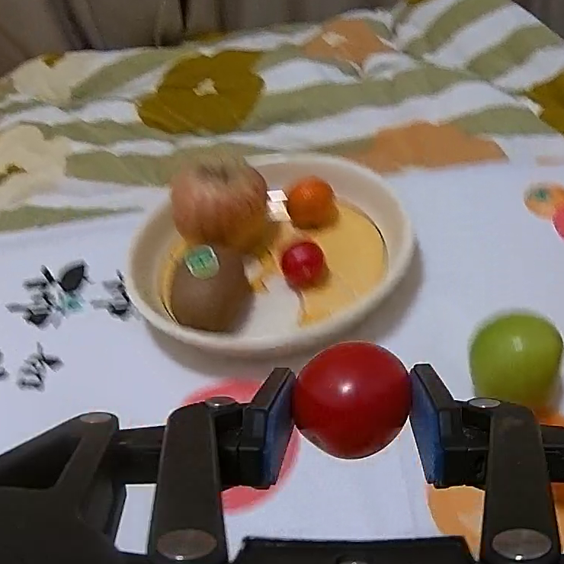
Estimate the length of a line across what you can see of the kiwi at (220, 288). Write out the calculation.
Physical size: about 5.0 cm
Endpoints: (171, 282), (251, 293)
Apparent size = sqrt((251 - 171)^2 + (293 - 282)^2) = 81 px
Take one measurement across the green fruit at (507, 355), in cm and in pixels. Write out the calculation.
Physical size: about 4.8 cm
Endpoints: (469, 347), (560, 367)
Apparent size = sqrt((560 - 469)^2 + (367 - 347)^2) = 93 px
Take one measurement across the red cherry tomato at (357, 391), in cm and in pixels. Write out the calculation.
Physical size: about 2.9 cm
Endpoints: (316, 444), (389, 352)
Apparent size = sqrt((389 - 316)^2 + (444 - 352)^2) = 117 px
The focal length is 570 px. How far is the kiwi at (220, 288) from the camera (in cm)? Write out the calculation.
Distance = focal length * physical size / apparent size = 570 * 5.0 / 81 = 35.2 cm
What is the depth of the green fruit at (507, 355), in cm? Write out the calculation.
Distance = focal length * physical size / apparent size = 570 * 4.8 / 93 = 29.4 cm
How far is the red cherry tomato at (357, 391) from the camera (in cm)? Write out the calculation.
Distance = focal length * physical size / apparent size = 570 * 2.9 / 117 = 14.1 cm
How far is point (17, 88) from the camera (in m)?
1.20
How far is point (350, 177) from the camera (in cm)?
42.9
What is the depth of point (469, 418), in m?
0.11
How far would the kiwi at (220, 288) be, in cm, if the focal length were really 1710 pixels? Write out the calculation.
Distance = focal length * physical size / apparent size = 1710 * 5.0 / 81 = 105.6 cm
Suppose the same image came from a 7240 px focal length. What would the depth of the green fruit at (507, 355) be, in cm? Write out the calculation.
Distance = focal length * physical size / apparent size = 7240 * 4.8 / 93 = 373.7 cm
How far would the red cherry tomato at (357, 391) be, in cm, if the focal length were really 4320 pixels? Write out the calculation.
Distance = focal length * physical size / apparent size = 4320 * 2.9 / 117 = 107.1 cm
